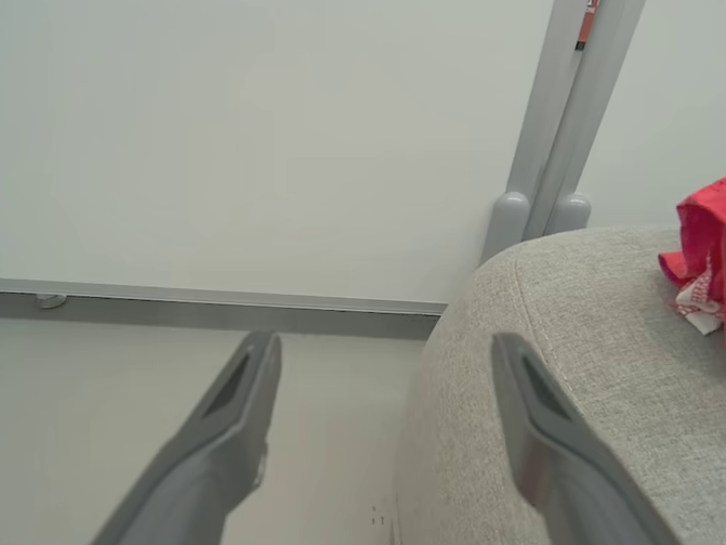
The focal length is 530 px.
nearer to lens (the surface at (471,12) / the seat at (649,455)) ... The seat at (649,455)
estimated depth of the surface at (432,504) ... 27.3 cm
range offset the surface at (434,200) behind the surface at (503,305) ... 31.1 cm
